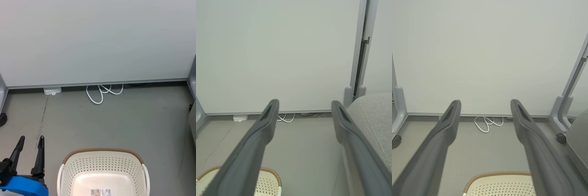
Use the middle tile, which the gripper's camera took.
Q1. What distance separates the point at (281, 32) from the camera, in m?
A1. Around 0.629 m.

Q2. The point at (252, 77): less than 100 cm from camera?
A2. Yes

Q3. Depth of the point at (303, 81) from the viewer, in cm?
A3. Around 75.1 cm.

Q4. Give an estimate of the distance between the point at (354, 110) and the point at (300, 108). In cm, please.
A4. Roughly 44.3 cm.

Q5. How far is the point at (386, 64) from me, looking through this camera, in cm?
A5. 65.0 cm from the camera.

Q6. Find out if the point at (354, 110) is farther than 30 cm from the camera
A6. Yes

